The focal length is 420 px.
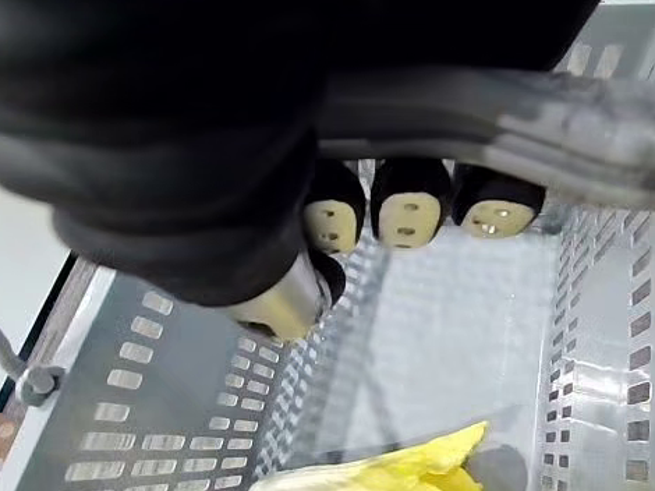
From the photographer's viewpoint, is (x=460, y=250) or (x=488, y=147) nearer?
(x=488, y=147)

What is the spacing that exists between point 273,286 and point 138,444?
0.211 m

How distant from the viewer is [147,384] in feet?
0.792

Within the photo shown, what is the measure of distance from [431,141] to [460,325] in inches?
12.59

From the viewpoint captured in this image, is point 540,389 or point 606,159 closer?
point 606,159

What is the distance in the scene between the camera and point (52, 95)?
0.046 m

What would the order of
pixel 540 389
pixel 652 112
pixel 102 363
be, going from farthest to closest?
pixel 540 389 > pixel 102 363 > pixel 652 112

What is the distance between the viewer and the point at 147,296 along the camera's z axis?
23.9 centimetres

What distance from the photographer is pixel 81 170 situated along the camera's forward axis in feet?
0.176

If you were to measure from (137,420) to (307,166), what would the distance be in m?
0.227

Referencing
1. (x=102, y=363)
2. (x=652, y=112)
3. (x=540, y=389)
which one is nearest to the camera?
(x=652, y=112)

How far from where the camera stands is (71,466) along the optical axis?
0.654 feet

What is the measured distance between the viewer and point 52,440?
0.190m

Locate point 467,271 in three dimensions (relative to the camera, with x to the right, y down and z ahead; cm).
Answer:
(12.8, 2.4, 38.4)

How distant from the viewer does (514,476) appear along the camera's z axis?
302 mm

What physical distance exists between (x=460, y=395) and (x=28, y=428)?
0.291 meters

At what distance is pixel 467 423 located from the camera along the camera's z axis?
12.90 inches

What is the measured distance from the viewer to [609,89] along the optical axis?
0.212 ft

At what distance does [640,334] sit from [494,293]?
0.693ft

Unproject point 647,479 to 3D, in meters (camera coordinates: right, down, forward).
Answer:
(0.104, 0.076, 0.132)

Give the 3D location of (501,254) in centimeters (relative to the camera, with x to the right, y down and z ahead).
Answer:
(15.7, 0.8, 38.2)

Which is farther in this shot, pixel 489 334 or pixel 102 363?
pixel 489 334
